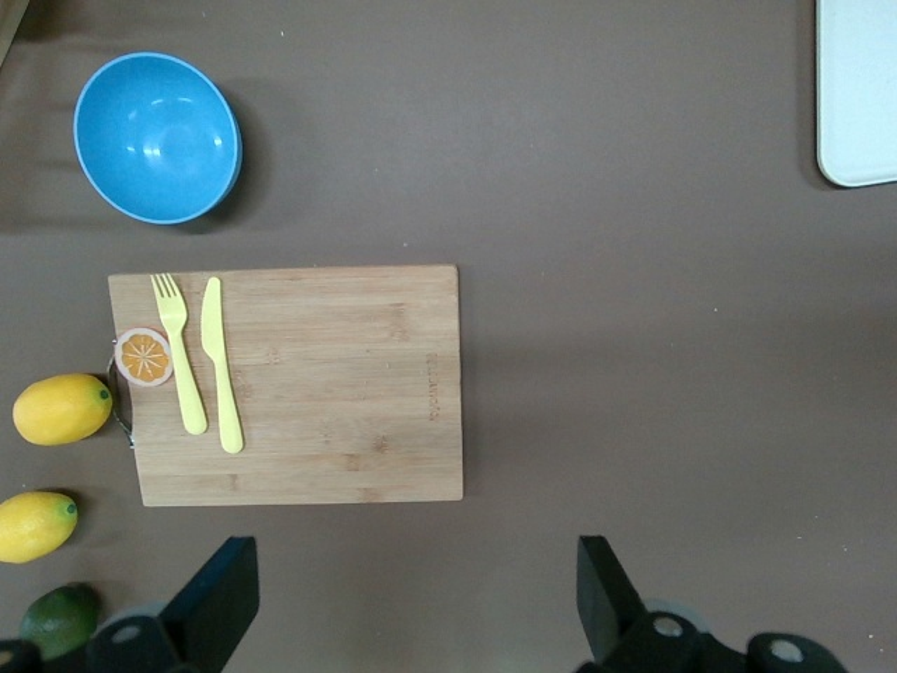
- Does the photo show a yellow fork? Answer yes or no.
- yes
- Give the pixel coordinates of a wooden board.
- (x=303, y=387)
